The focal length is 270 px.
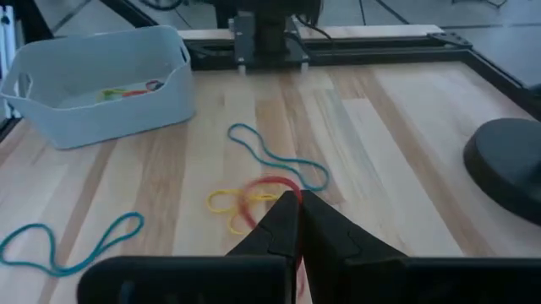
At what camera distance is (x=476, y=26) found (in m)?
2.818

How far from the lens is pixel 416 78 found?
1.536ft

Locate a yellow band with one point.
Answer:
(228, 203)

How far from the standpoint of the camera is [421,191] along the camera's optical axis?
297mm

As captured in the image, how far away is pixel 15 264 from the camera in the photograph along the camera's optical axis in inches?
9.17

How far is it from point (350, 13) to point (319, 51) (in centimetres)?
277.4

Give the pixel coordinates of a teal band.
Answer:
(275, 156)

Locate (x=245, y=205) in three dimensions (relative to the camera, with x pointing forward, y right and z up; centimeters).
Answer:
(27.9, -2.7, -5.3)

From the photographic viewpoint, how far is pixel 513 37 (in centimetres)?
264.8

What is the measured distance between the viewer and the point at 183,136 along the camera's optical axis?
13.82 inches

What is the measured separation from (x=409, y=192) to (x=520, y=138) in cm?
15.7

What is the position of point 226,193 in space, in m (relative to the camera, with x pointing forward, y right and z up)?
(0.290, -0.047, -0.042)

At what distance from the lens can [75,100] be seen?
1.302 feet

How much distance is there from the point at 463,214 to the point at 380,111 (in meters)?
0.178

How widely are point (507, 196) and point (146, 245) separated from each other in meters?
0.357

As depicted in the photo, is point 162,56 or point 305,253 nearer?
point 305,253

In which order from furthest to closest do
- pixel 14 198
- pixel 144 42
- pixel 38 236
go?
1. pixel 144 42
2. pixel 14 198
3. pixel 38 236

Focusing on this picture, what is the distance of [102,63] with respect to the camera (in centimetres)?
40.4

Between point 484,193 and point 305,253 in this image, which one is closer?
point 305,253
